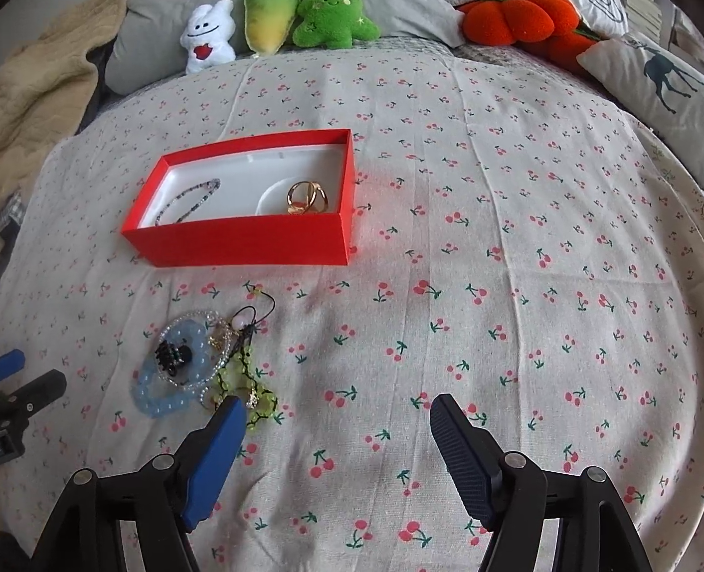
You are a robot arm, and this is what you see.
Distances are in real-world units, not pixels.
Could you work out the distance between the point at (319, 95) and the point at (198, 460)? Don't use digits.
thirty-eight centimetres

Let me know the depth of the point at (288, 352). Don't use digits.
nineteen centimetres

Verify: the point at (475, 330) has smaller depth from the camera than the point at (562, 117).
yes

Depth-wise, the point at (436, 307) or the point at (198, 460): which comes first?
the point at (198, 460)

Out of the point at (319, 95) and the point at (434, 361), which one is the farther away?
the point at (319, 95)

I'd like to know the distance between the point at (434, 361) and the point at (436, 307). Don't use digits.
four centimetres

